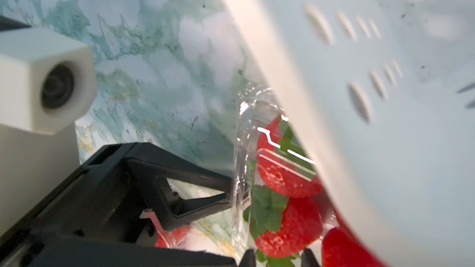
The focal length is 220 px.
Can you confirm the jaws are lined up with the container located at (239, 146) to within 1 centimetre? Yes or no?
no
how far away is the container located at (239, 146) from the camera in this shot
(Unit: cm) Round it. Reply in plain English.
Depth: 15 centimetres.
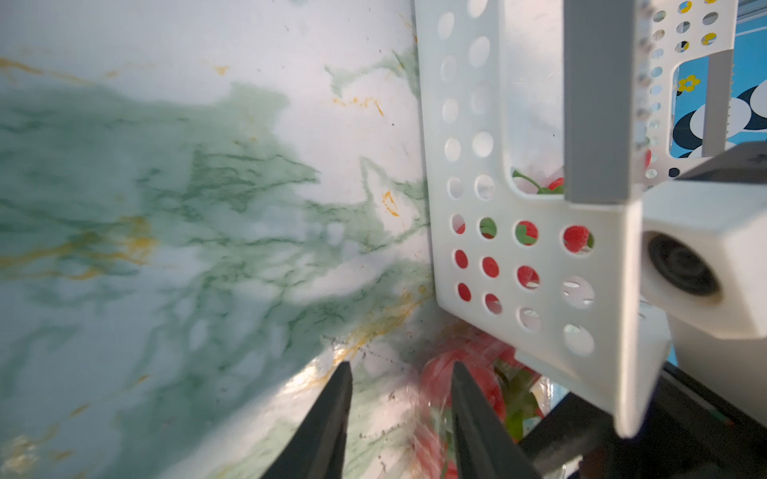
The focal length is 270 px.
how far away is the white perforated basket located at (540, 290) from the camera in this shot
(Unit: cm) Round it. Reply in plain English.
Depth: 9 centimetres.
